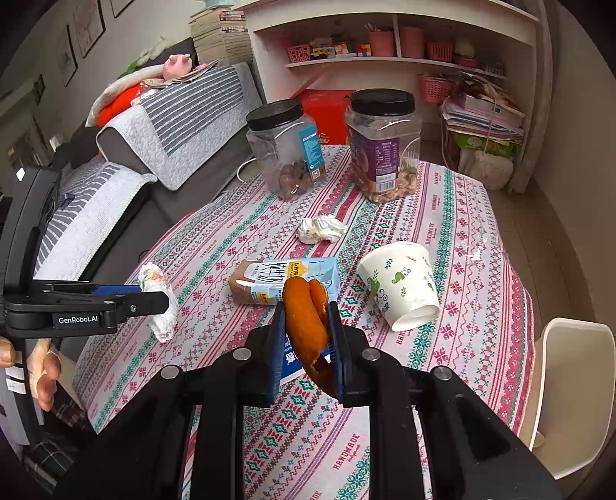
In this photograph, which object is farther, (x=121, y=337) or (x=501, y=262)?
(x=121, y=337)

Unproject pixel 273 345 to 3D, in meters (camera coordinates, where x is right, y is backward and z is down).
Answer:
(-0.013, -0.084, 0.036)

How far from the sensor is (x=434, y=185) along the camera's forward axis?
364mm

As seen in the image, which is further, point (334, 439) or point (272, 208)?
point (272, 208)

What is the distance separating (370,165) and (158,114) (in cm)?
67.3

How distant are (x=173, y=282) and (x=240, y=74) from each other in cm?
97.5

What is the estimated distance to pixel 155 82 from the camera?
580 millimetres

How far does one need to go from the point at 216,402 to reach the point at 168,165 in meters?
0.79

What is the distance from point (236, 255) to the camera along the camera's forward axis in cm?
34.6

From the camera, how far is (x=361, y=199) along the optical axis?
38.3 cm

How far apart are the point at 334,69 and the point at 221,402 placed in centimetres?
125.1

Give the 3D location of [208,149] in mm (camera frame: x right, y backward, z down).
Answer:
(-378, -787, -386)

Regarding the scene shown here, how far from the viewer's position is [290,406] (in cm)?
20.0

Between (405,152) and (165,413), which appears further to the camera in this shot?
(405,152)

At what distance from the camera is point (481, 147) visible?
614 mm

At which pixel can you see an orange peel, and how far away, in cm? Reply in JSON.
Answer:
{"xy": [304, 312], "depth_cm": 10.8}

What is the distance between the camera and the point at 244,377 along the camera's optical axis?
0.07m

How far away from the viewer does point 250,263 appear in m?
0.29
